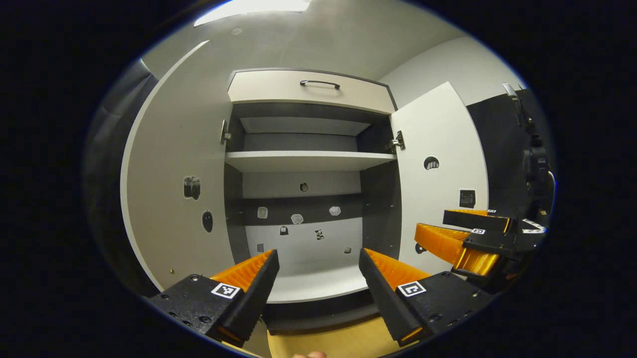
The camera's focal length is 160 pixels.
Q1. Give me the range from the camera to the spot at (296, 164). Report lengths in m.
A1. approx. 0.478 m

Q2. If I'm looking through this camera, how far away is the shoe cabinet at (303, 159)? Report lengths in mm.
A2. approx. 401 mm

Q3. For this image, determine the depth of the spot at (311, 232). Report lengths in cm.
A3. approx. 62.8 cm

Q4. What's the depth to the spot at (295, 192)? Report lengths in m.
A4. approx. 0.626 m

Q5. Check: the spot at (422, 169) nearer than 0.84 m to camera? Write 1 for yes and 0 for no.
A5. 1

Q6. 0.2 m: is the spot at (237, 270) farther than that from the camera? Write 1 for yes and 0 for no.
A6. 0

